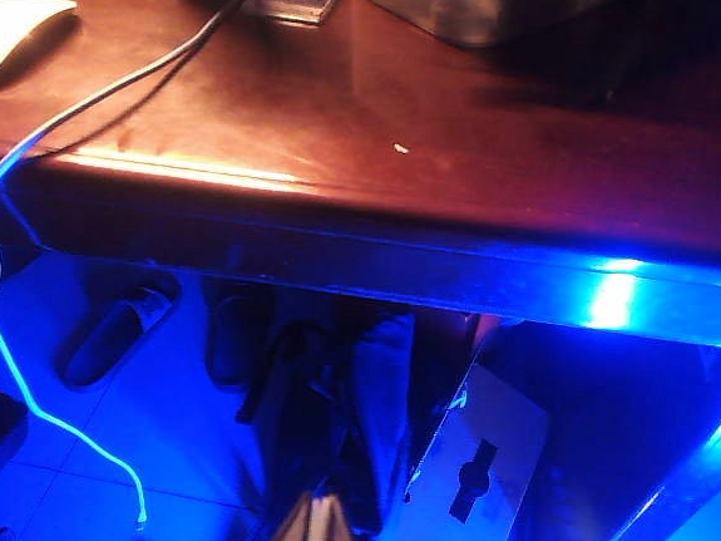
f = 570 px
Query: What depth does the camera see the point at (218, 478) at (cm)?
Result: Roughly 100.3 centimetres from the viewpoint.
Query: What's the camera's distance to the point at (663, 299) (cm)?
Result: Roughly 26.2 centimetres from the viewpoint.
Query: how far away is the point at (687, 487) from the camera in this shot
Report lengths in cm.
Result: Roughly 42.2 centimetres.
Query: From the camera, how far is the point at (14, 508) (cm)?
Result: Roughly 97.4 centimetres.
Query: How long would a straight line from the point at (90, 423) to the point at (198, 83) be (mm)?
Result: About 926 millimetres apart.
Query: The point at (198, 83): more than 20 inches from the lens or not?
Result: no
